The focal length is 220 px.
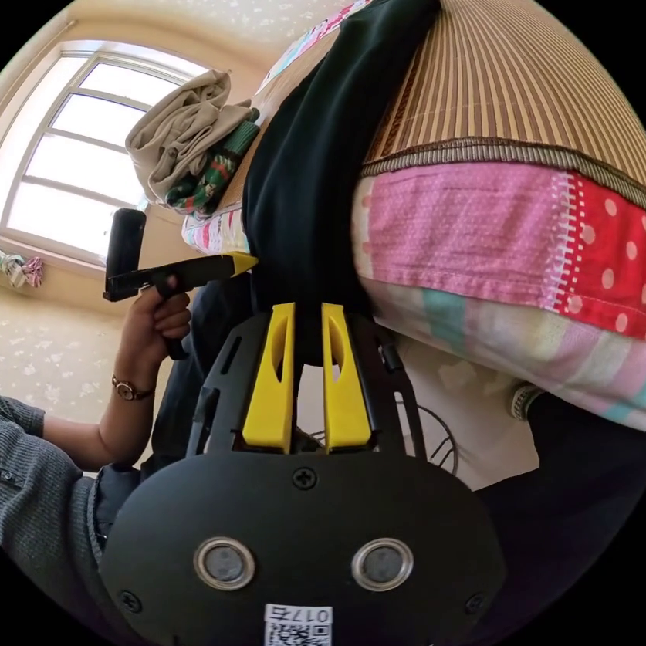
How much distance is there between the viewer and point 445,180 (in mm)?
88

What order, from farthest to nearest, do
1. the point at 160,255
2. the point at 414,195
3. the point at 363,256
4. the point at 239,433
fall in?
the point at 160,255 > the point at 363,256 > the point at 414,195 > the point at 239,433

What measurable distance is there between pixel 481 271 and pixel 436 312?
0.044 meters

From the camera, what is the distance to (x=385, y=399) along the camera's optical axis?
73mm

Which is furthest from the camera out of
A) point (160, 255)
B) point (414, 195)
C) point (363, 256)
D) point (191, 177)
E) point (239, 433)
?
point (160, 255)

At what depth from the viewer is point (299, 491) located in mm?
43

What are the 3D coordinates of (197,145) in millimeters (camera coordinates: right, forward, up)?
(-266, 322, 384)

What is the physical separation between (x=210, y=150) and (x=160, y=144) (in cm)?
11.8

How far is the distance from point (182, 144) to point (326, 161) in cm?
43.7

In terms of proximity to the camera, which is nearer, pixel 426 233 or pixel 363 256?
pixel 426 233

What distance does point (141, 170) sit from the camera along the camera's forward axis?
0.953ft

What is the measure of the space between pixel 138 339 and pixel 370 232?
255mm

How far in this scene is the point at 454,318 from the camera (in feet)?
0.400

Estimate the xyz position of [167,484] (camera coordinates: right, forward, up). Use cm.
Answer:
(-3.9, 3.8, -4.3)

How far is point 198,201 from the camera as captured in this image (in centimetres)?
37.1

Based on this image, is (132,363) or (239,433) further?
(132,363)

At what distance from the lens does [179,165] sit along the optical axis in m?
0.317

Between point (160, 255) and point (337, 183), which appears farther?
point (160, 255)

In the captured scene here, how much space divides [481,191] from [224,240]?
391mm

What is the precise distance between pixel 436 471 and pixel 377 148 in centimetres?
17.8

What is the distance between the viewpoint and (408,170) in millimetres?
102

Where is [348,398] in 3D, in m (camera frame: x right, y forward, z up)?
(0.009, 0.072, -0.026)

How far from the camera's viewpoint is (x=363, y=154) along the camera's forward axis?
0.125 metres
